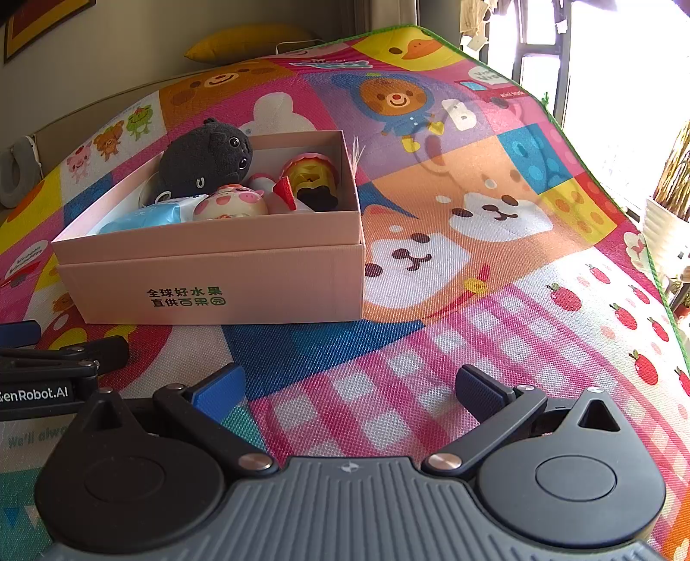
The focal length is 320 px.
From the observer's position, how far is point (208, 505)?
0.041 meters

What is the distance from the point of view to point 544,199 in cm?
34.9

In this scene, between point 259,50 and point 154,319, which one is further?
point 259,50

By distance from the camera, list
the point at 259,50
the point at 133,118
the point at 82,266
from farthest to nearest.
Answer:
the point at 259,50 → the point at 133,118 → the point at 82,266

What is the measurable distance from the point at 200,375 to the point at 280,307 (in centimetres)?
5.9

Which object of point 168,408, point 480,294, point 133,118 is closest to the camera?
point 168,408

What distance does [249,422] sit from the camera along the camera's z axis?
0.138 metres

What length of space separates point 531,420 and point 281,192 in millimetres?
178

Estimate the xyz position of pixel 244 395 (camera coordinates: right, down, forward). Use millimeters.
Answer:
(-52, 52, 149)

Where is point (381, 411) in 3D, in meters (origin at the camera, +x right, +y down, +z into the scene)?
(0.015, 0.056, 0.143)

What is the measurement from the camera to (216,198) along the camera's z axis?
0.182 metres

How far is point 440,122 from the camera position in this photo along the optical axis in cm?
35.3

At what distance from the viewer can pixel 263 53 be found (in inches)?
29.61

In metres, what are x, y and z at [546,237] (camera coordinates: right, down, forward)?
(0.205, -0.057, 0.288)

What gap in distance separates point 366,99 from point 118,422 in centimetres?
40.5

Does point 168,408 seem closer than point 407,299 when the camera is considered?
Yes

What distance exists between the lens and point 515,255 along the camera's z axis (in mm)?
249

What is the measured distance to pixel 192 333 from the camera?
0.180 metres

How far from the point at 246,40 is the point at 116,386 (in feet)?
3.309

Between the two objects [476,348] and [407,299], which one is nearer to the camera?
[476,348]

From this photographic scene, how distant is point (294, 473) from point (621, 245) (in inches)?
17.75

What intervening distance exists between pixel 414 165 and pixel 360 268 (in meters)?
0.241

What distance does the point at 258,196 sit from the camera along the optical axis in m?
0.191
